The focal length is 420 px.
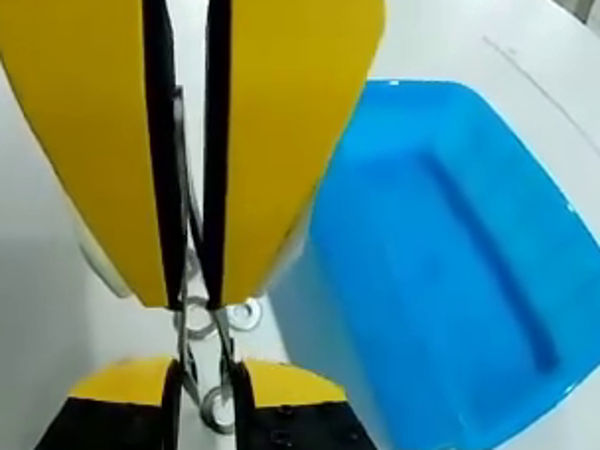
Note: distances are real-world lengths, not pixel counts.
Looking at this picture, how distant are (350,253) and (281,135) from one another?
0.116m

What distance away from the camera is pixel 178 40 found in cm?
29.1

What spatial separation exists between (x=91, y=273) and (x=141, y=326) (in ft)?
0.108

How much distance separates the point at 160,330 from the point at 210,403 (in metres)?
0.035

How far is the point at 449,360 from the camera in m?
0.173

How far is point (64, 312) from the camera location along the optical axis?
0.479 feet

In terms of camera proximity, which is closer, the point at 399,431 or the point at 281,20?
the point at 281,20

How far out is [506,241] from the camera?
8.42 inches

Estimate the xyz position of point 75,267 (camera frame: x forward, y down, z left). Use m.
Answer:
(0.159, 0.020, 0.094)

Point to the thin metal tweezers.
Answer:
(210, 370)

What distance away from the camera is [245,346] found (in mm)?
159

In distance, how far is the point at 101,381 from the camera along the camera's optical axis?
0.276 ft

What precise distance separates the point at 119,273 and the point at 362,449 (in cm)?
5.6

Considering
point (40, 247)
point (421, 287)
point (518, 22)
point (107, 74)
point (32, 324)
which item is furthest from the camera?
point (518, 22)

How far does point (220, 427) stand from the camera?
0.136 meters

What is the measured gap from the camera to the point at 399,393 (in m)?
0.140

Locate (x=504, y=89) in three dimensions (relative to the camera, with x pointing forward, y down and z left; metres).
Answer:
(0.362, -0.122, -0.207)

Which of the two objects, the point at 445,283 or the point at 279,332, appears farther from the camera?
the point at 445,283
